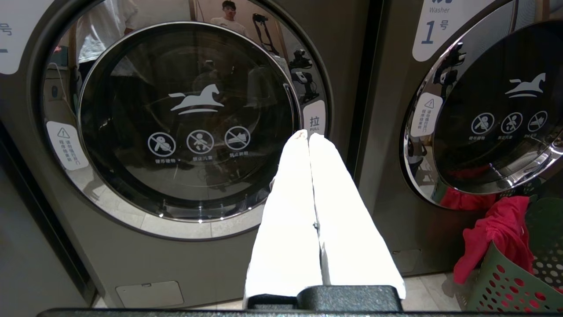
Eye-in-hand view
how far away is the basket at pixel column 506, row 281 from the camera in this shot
68.1cm.

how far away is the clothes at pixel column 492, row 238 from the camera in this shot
71.9cm.

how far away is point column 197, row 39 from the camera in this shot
49.9cm.

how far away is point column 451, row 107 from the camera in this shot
63.8cm.

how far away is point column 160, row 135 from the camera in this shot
57.8cm.

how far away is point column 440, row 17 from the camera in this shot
52.8cm.

